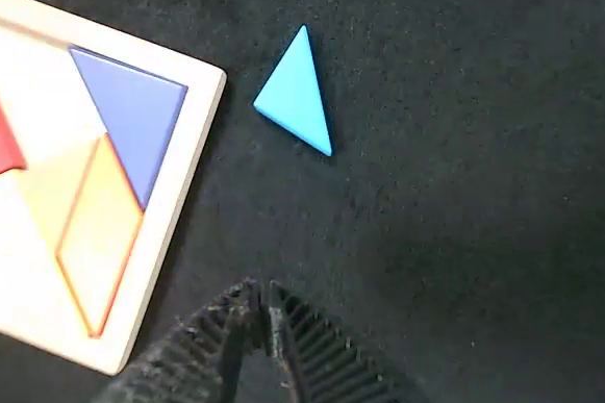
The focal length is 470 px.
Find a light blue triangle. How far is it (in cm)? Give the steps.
Pixel: (296, 92)
Opposite edges: (252, 104), (319, 89)
Apparent span = sqrt((319 - 252)^2 + (104 - 89)^2) = 69 px
Real span ≈ 2.5 cm
Distance from the camera = focal length * real span / apparent span = 470 * 2.5 / 69 = 17.0 cm
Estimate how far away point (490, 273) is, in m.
0.18
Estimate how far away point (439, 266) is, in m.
0.18
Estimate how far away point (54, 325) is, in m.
0.18
